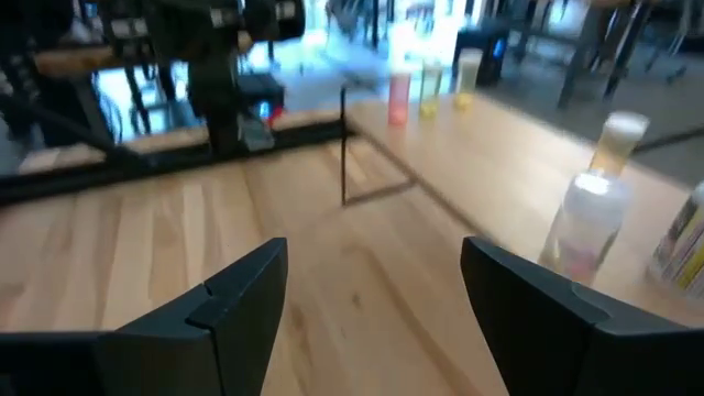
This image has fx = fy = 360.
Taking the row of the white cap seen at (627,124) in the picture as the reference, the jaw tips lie below it.
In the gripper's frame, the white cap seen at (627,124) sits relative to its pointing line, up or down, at 0.4 in up.
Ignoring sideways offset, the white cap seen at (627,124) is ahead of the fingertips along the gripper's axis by 7.2 in.
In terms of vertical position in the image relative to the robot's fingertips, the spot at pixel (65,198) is further up.
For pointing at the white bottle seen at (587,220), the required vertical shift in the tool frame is down.
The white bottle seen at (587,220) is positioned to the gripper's right.
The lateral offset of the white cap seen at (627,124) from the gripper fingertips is 8.1 in to the right.
